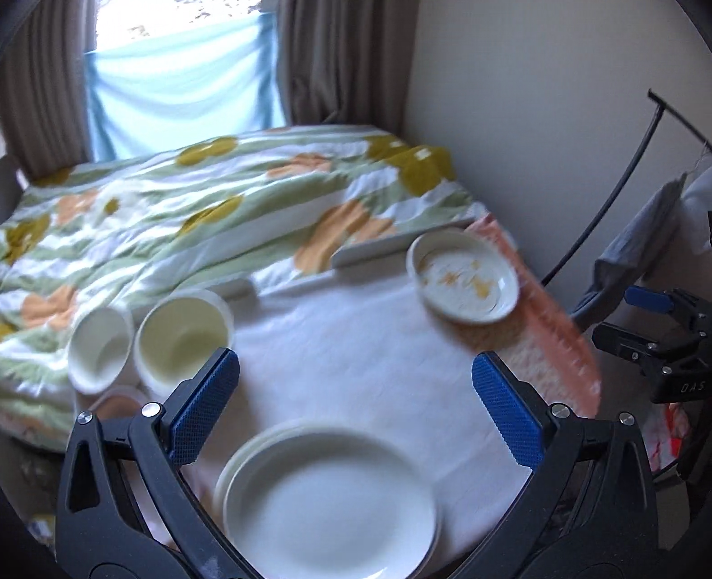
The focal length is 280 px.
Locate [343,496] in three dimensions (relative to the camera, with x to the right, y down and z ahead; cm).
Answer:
(-1.2, 19.5, 20.9)

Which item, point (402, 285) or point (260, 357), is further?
point (402, 285)

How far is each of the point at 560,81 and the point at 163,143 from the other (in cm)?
165.5

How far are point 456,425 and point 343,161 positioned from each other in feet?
2.970

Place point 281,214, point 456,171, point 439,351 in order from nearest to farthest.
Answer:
point 439,351, point 281,214, point 456,171

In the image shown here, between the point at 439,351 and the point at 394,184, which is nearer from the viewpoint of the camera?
the point at 439,351

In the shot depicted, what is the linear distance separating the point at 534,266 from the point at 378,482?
90.5cm

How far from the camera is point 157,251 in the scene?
581 millimetres

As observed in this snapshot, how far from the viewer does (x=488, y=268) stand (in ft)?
1.362

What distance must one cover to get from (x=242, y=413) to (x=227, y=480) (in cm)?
8.1

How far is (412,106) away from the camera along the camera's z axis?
3.723ft

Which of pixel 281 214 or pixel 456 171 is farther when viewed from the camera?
pixel 456 171

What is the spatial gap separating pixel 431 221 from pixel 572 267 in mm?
493

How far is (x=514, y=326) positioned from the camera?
354 millimetres

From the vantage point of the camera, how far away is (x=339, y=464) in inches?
8.51

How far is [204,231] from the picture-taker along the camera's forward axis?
0.557 metres

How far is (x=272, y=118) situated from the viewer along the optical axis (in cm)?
121.4

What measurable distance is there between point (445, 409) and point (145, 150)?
155.4cm

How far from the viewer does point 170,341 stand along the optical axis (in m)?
0.255

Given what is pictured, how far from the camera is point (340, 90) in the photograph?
1044 millimetres

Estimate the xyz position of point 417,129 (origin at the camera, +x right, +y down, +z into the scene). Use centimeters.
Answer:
(29.9, -77.1, 117.1)

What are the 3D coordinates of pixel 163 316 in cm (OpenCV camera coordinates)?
(-20.6, 3.2, 24.7)

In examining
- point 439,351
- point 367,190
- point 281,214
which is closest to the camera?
point 439,351
